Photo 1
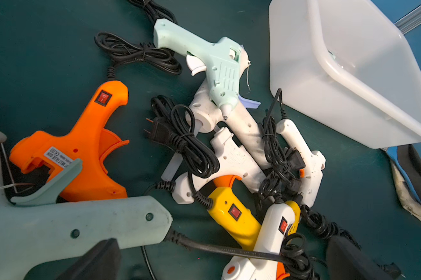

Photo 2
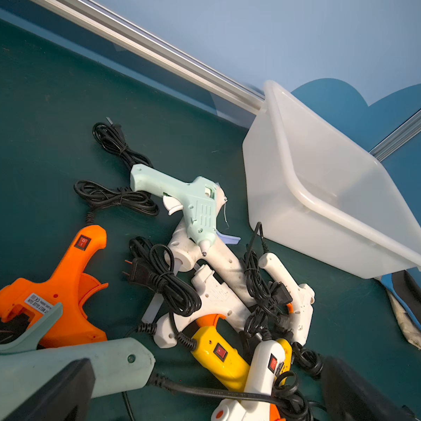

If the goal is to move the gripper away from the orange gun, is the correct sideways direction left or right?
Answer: right
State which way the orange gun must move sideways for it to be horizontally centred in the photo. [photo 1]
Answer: right
